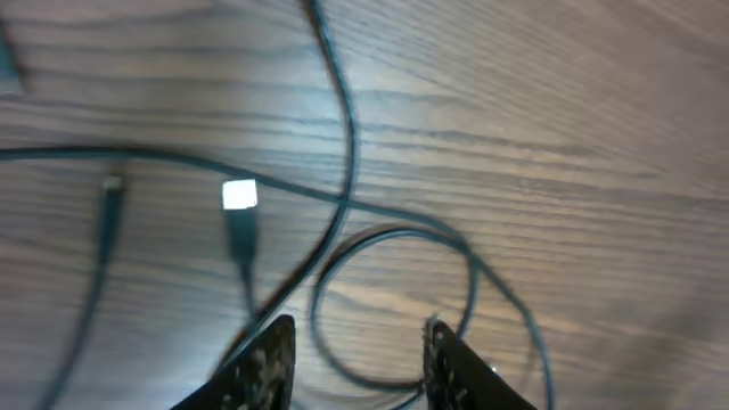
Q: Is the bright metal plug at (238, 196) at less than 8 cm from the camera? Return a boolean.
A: False
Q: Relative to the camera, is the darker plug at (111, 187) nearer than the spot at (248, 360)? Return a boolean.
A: False
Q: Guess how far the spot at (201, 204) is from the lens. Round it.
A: 18 cm
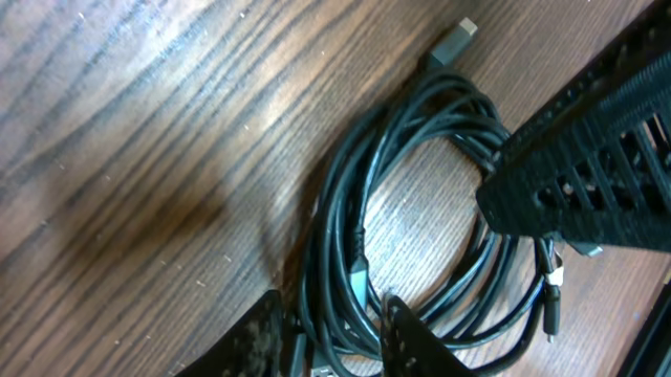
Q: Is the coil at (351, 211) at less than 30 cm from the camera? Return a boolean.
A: True
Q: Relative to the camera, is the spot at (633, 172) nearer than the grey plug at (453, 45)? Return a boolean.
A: True
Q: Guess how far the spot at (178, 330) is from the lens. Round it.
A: 12 cm
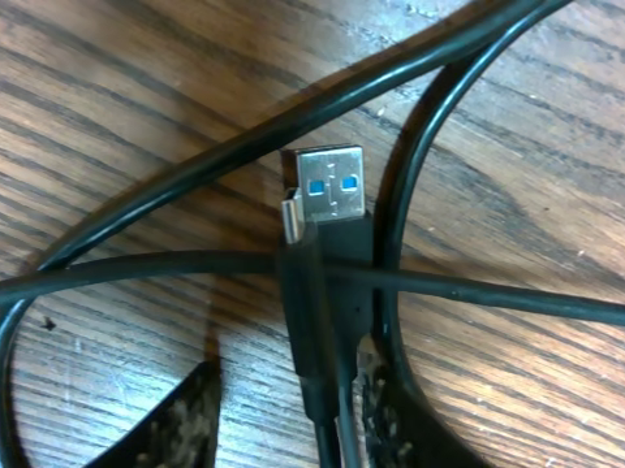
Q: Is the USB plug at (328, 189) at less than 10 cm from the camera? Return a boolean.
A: True
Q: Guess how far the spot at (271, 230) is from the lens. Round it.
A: 8 cm
